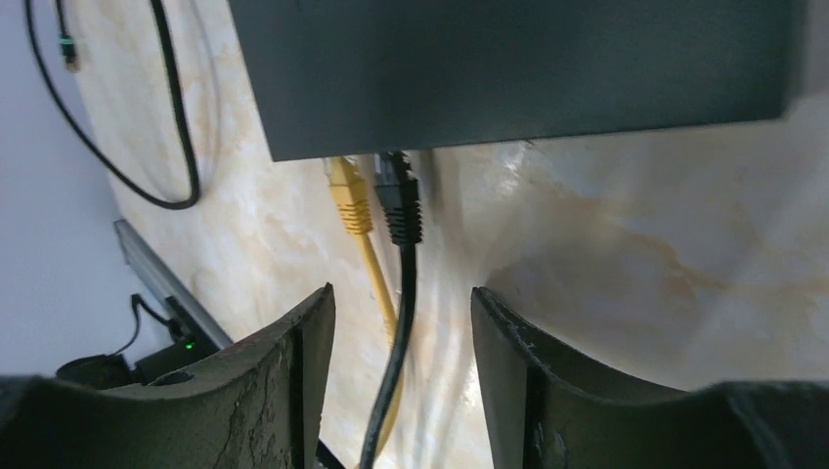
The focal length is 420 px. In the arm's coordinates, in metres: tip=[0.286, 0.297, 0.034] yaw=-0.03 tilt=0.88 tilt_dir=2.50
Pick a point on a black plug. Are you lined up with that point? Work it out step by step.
Black plug: pixel (399, 206)
Spot straight below the gripper: (411, 291)
Offset right in the picture ~ -0.003 m
Offset up in the picture ~ 0.032 m
Picture right, in the arm's axes = (cos(yaw), sin(yaw)) = (cos(-0.03), sin(-0.03)) = (1.000, -0.030)
Picture up, in the arm's axes = (-sin(yaw), cos(yaw)) = (0.030, 1.000)
Move = offset right * picture right + offset up * picture up = -0.003 * (1.000, -0.030) + 0.032 * (0.030, 1.000) = (-0.002, 0.032) m
New position = tip + move = (0.286, 0.297) + (-0.002, 0.032) = (0.284, 0.329) m
Distance to move = sqrt((-0.002)**2 + 0.032**2) = 0.032 m
Lined up (within 0.02 m)? 0.032 >= 0.02, so no
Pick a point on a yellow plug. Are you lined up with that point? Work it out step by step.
Yellow plug: pixel (347, 195)
Spot straight below the gripper: (411, 291)
Offset right in the picture ~ -0.033 m
Offset up in the picture ~ 0.029 m
Picture right, in the arm's axes = (cos(yaw), sin(yaw)) = (cos(-0.03), sin(-0.03)) = (1.000, -0.030)
Picture up, in the arm's axes = (-sin(yaw), cos(yaw)) = (0.030, 1.000)
Move = offset right * picture right + offset up * picture up = -0.033 * (1.000, -0.030) + 0.029 * (0.030, 1.000) = (-0.032, 0.030) m
New position = tip + move = (0.286, 0.297) + (-0.032, 0.030) = (0.254, 0.327) m
Distance to move = sqrt((-0.032)**2 + 0.030**2) = 0.044 m
Lined up (within 0.02 m)? 0.044 >= 0.02, so no
